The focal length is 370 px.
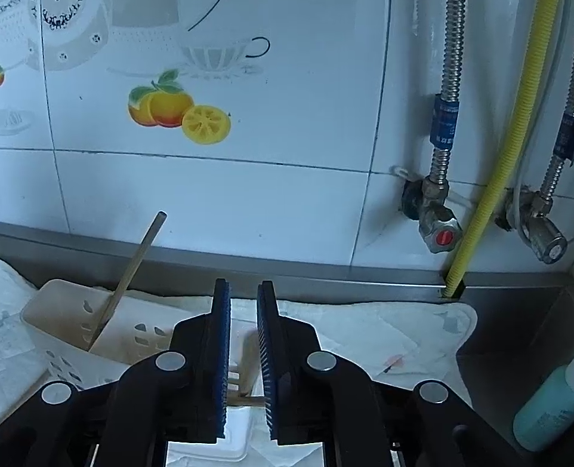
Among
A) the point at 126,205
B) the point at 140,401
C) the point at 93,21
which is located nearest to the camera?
the point at 140,401

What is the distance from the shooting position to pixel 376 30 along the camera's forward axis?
0.27 m

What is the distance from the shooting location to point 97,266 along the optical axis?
380mm

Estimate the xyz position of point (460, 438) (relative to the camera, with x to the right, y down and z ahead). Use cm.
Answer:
(3.6, 4.1, 5.9)

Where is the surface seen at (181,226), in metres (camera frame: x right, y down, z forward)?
(-0.111, -0.007, 0.375)

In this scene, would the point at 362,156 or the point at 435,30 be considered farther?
the point at 362,156

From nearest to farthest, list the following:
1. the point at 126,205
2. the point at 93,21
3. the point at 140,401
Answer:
1. the point at 140,401
2. the point at 93,21
3. the point at 126,205

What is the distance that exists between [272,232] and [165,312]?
0.14 metres

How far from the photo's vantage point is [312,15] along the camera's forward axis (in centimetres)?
26.3

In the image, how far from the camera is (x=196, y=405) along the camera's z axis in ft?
0.23

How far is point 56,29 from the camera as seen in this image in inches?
10.26

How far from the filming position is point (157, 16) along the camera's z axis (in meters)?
0.26

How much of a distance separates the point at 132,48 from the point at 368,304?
34.2 centimetres

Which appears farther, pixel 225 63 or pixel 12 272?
pixel 12 272

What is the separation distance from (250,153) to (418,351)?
30.1 centimetres

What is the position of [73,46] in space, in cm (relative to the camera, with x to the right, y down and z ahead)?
(-19.9, -17.6, 27.1)

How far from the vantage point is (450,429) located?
6.0 centimetres

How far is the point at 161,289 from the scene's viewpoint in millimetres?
391

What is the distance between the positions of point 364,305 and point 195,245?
7.53 inches

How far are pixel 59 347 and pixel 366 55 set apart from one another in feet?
1.12

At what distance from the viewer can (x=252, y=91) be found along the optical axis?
299 mm

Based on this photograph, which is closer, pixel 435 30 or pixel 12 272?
pixel 435 30

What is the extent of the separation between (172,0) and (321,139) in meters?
0.18
